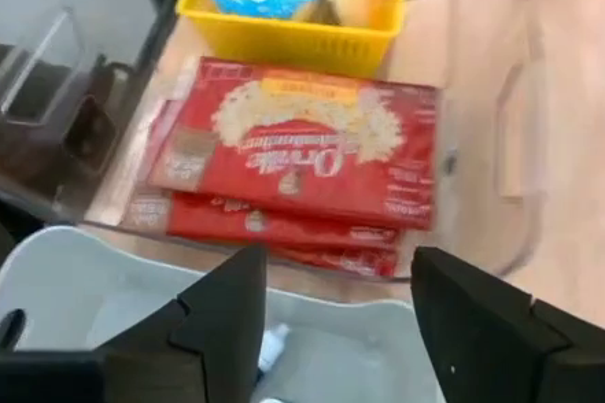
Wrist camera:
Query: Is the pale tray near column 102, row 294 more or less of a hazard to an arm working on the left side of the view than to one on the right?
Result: more
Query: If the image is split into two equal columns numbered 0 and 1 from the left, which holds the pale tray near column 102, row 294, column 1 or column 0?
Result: column 0
